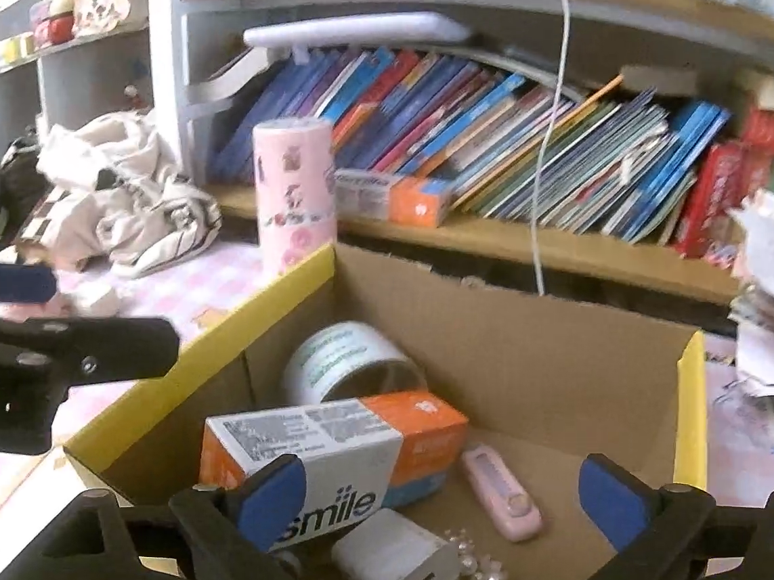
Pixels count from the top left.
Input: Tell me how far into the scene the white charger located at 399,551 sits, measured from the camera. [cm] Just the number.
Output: 22.8
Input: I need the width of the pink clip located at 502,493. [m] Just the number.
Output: 0.026
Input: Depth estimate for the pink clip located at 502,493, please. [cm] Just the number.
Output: 28.9
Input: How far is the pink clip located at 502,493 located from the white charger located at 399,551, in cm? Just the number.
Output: 8.4
